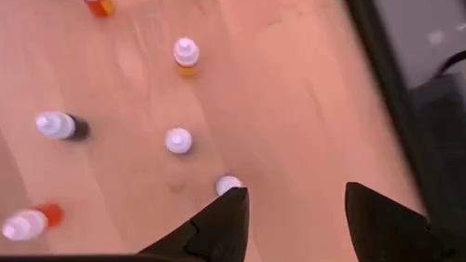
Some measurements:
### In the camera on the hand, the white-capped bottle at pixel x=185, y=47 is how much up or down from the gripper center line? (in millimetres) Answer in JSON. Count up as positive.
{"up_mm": 45}

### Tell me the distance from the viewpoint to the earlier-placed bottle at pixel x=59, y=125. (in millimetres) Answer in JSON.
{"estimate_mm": 186}

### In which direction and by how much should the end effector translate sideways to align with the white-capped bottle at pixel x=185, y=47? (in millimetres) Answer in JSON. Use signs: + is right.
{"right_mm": -68}

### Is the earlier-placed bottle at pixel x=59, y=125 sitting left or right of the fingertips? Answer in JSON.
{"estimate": "left"}

